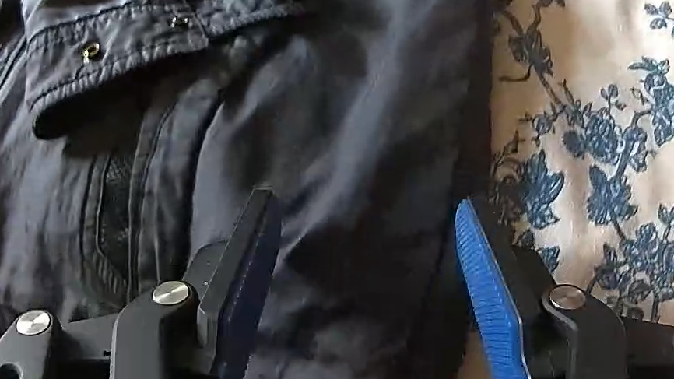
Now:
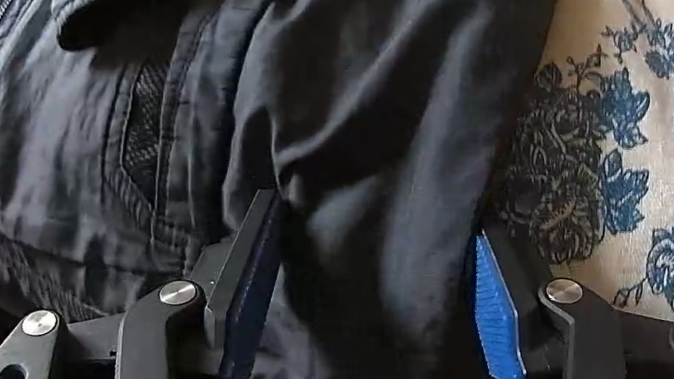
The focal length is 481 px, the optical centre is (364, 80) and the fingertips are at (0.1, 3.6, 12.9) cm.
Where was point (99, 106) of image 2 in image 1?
[74, 192]
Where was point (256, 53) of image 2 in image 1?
[209, 152]
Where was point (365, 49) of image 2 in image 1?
[310, 146]
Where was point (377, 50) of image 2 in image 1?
[321, 149]
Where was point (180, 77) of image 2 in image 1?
[144, 171]
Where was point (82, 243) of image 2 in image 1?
[67, 311]
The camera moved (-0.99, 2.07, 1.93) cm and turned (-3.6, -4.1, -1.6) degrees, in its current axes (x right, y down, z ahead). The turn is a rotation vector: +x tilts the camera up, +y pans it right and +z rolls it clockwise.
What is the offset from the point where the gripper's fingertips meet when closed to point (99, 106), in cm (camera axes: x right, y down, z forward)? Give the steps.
In image 1: (74, 192)
Lens distortion: too large to triangulate
Estimated depth: about 14.5 cm
Right of the camera: about -9.0 cm
Down from the camera: about 0.9 cm
Offset = (right, down, depth) - fingertips = (-9.0, 0.9, 14.5) - (0.1, 3.6, 12.9) = (-9.1, -2.7, 1.6) cm
Between the fingers? no
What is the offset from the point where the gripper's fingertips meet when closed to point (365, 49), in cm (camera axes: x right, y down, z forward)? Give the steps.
In image 1: (310, 146)
Lens distortion: small
Corrected for the turn = (310, 146) rotated by (3.6, 4.1, 1.6) degrees = (344, 114)
Disparity in y = 114 - 49 = 65 px
Pixels from centre = 114 - 80 = 34 px
Depth = (focal length * move down - pixels from centre * move ahead) / disparity = (481 * 2.07 - 34 * 1.93) / 65 = (995.67 - 65.62) / 65 = 930.05 / 65 = 14.3 cm
Right of the camera = (x - centre x) * depth / focal length = (365 - 364) * 14.3 / 481 = 0.0 cm
Down from the camera = (y - centre y) * depth / focal length = (49 - 80) * 14.3 / 481 = -0.9 cm
Offset = (right, down, depth) - fingertips = (0.0, -0.9, 14.3) - (0.1, 3.6, 12.9) = (-0.1, -4.5, 1.4) cm
Between the fingers? no
